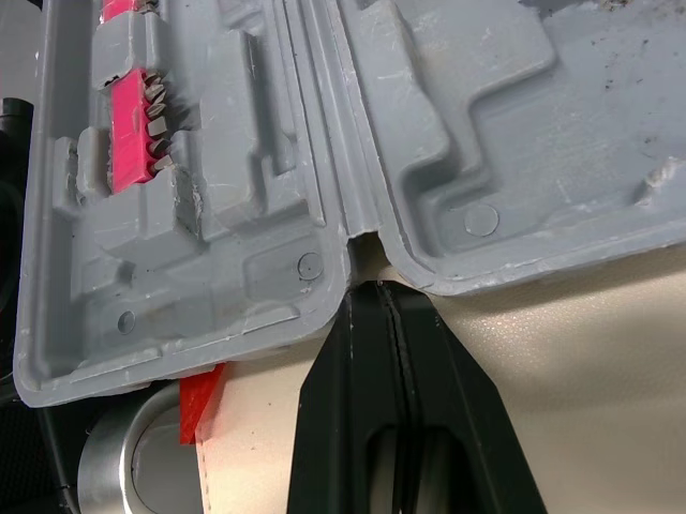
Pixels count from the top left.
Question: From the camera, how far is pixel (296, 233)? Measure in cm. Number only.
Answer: 11.4

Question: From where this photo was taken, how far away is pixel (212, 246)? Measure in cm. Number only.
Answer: 12.6

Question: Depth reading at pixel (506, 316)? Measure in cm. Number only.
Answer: 9.4

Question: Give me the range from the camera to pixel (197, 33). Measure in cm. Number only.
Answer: 14.9

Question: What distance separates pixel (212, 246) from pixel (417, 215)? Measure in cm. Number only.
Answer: 6.3

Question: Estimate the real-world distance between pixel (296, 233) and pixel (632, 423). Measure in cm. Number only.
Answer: 8.6

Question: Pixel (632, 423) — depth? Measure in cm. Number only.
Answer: 8.3

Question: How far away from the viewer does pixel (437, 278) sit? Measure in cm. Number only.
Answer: 8.5

